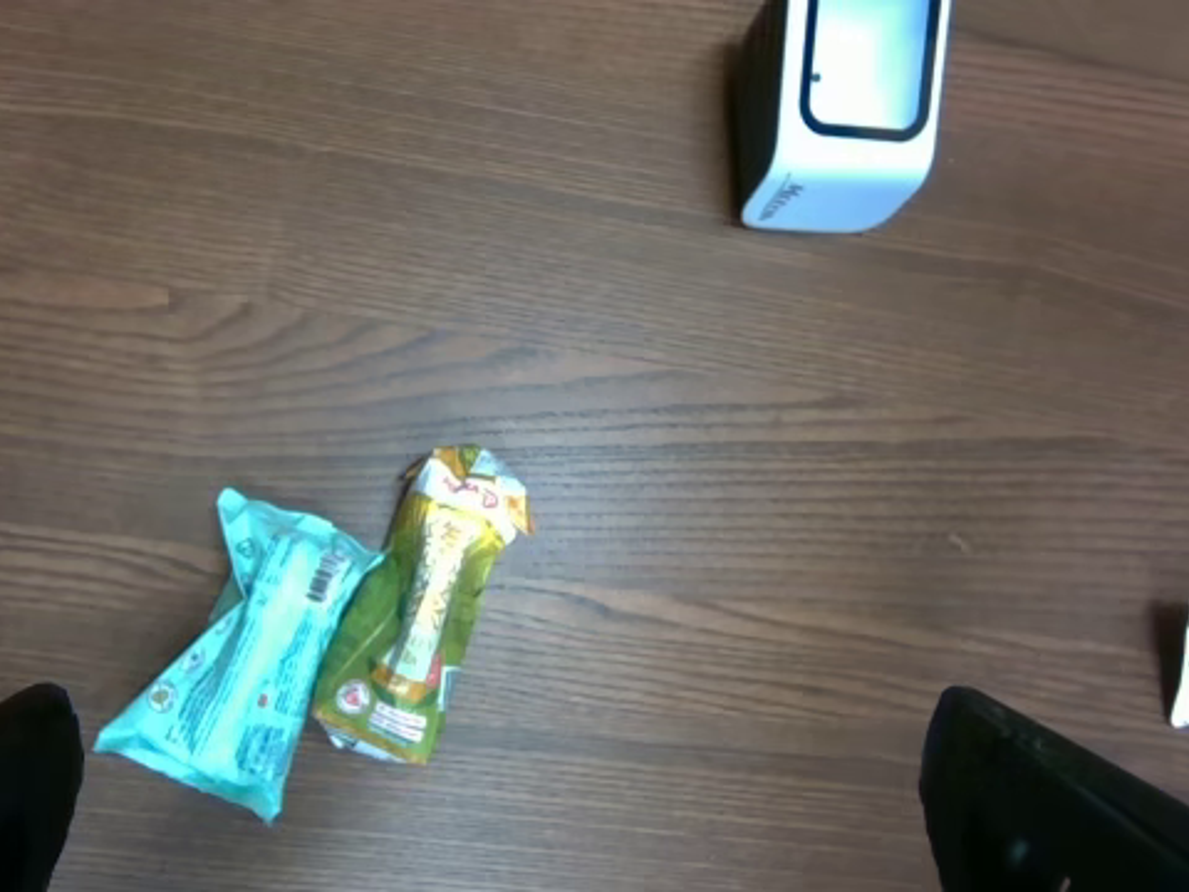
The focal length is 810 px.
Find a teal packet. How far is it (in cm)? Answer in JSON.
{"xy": [206, 729], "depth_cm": 33.4}
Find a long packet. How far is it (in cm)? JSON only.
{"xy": [395, 657], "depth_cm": 34.8}
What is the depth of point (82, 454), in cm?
37.9
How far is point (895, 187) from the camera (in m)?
0.42
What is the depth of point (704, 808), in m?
0.40
